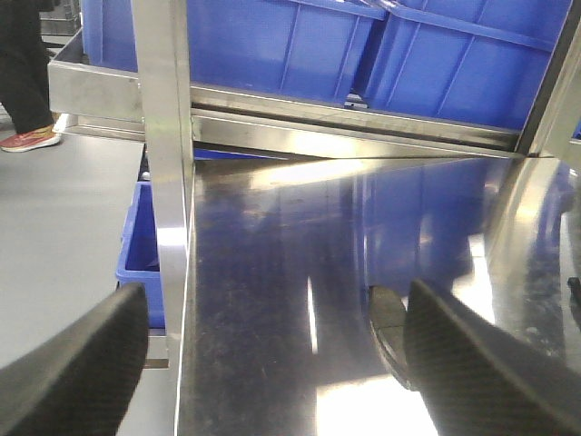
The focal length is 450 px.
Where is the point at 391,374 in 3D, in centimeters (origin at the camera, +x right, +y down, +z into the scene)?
(9.3, 14.7, 37.5)

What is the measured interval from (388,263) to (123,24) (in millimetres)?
522

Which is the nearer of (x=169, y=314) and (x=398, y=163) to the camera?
(x=398, y=163)

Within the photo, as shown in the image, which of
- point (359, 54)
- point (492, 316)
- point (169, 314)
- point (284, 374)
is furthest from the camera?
point (169, 314)

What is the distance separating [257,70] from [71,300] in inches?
39.87

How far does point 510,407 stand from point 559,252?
1.831 ft

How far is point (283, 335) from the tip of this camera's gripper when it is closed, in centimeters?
29.6

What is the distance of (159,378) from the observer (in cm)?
115.6

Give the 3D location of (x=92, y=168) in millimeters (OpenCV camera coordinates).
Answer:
(-827, -129, 1991)

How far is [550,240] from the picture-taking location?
56.4cm

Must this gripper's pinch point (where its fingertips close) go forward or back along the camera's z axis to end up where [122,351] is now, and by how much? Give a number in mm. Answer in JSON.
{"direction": "back", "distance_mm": 22}

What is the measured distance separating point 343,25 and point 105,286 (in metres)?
1.114

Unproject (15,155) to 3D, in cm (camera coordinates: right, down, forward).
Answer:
(-118.8, -18.9, 203.9)

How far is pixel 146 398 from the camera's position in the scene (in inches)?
43.17

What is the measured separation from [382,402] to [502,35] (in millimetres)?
628

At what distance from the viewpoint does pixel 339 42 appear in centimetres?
74.8

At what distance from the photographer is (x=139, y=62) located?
573 millimetres

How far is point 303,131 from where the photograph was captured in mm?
688

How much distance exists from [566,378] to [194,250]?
44.3 centimetres

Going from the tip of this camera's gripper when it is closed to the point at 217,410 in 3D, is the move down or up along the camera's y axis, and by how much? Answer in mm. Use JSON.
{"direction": "down", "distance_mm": 129}

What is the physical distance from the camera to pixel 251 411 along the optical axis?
33.9cm

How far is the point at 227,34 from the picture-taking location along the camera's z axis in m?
0.718

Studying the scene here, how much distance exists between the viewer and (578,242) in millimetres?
565

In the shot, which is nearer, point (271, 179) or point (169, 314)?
point (271, 179)

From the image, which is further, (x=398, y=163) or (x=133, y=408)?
(x=133, y=408)

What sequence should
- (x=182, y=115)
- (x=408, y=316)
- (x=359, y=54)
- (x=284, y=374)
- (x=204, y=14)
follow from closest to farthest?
(x=408, y=316), (x=284, y=374), (x=182, y=115), (x=204, y=14), (x=359, y=54)

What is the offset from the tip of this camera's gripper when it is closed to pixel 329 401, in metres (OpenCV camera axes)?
(0.038, 0.128, 0.230)
